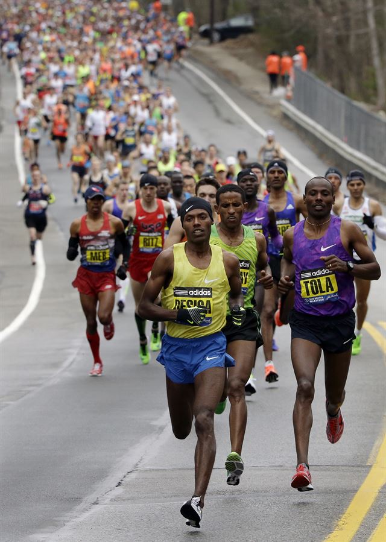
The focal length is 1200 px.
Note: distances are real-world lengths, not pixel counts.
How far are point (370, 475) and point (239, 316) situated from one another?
1.50 metres

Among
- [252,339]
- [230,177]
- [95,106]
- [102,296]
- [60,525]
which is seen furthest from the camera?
[95,106]

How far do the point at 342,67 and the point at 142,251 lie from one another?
129 ft

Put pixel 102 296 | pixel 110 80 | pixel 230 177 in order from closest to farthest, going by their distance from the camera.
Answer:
1. pixel 102 296
2. pixel 230 177
3. pixel 110 80

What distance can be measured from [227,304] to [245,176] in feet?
10.8

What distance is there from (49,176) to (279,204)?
76.1 feet

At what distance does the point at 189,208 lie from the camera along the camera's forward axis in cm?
801

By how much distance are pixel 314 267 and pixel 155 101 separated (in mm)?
30337

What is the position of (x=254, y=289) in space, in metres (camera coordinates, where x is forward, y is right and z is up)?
(10.45, 0.54, -0.16)

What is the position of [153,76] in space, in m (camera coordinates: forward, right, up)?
(53.28, -1.75, 8.61)

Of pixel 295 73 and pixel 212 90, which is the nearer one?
pixel 295 73

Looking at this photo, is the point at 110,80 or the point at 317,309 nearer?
the point at 317,309

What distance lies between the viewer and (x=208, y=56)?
5950cm

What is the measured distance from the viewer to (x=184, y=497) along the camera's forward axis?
8211 millimetres

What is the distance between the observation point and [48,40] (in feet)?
185

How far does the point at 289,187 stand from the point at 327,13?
3059 cm

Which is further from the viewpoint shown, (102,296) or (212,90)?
(212,90)

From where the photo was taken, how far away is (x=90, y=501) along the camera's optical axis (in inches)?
322

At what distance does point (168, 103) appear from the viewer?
1510 inches

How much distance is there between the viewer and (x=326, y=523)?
735 cm

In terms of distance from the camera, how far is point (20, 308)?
19766 mm

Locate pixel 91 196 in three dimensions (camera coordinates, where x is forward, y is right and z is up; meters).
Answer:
(13.12, -1.10, 0.82)

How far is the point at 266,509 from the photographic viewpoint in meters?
7.74
